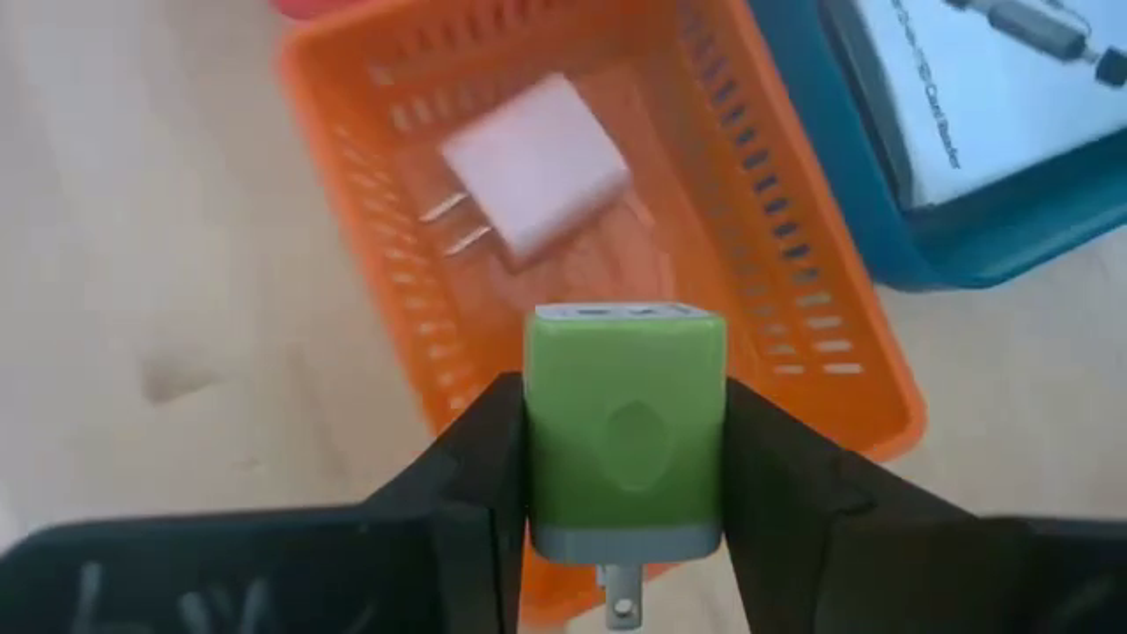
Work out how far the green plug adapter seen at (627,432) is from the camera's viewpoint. 9.0 cm
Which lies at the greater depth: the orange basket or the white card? The white card
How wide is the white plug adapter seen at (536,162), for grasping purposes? 4.3 cm
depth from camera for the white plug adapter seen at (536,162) 16.7 cm
